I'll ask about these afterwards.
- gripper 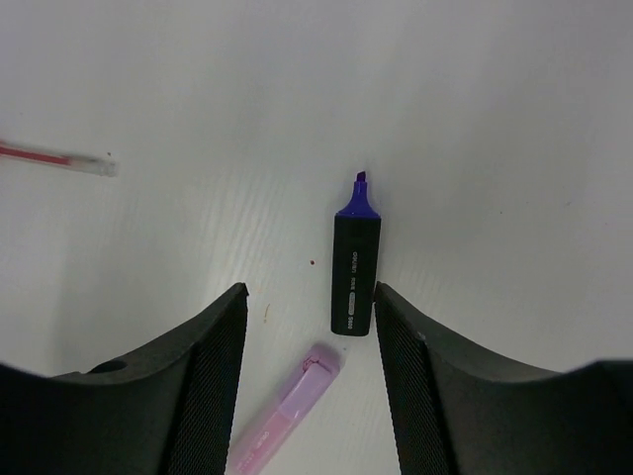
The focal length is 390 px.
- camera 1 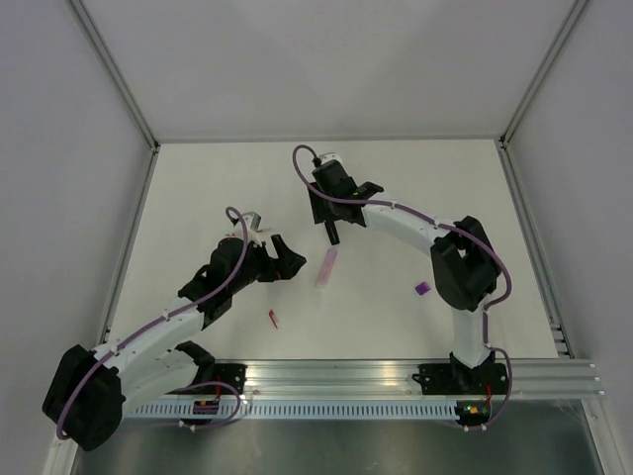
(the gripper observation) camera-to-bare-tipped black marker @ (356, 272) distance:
0.230 metres
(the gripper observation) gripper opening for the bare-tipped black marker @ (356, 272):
0.027 metres
